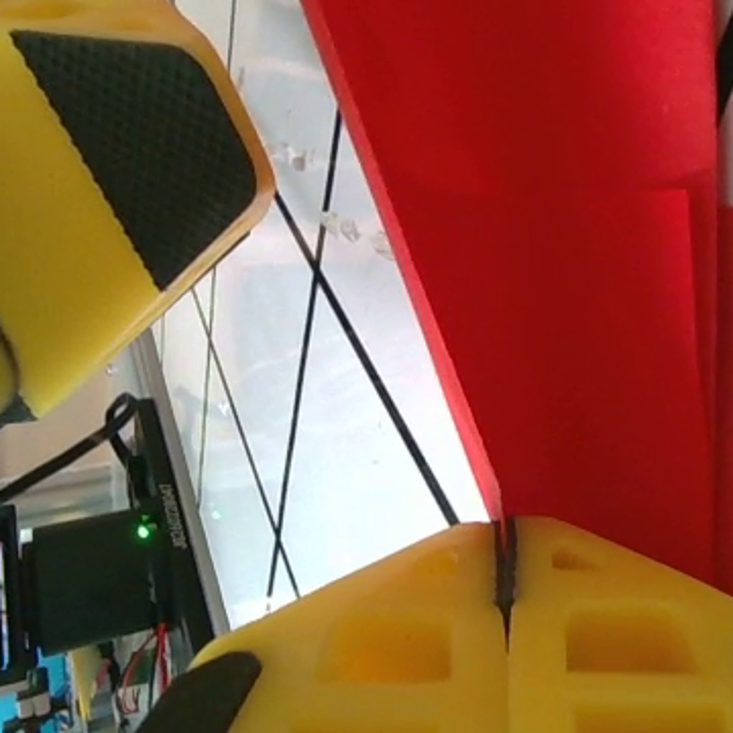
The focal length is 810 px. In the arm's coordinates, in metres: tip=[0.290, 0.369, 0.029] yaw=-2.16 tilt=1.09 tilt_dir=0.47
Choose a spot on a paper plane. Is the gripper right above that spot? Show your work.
Paper plane: at (552, 182)
Going straight down, the gripper lands at: (621, 538)
Error right in the picture ≈ 0.004 m
Error up in the picture ≈ 0.044 m
Picture right, in the arm's axes = (cos(yaw), sin(yaw)) = (cos(-2.16), sin(-2.16)) = (-0.556, -0.831)
Picture up, in the arm's axes = (-sin(yaw), cos(yaw)) = (0.831, -0.556)
Move = error right × picture right + error up × picture up = 0.004 × (-0.556, -0.831) + 0.044 × (0.831, -0.556) = (0.034, -0.028) m
New position = tip + move = (0.290, 0.369) + (0.034, -0.028) = (0.324, 0.341) m
Distance to move = √(0.034² + (-0.028)²) = 0.044 m
Lined up (within 0.02 m)? 0.044 ≥ 0.02, so no
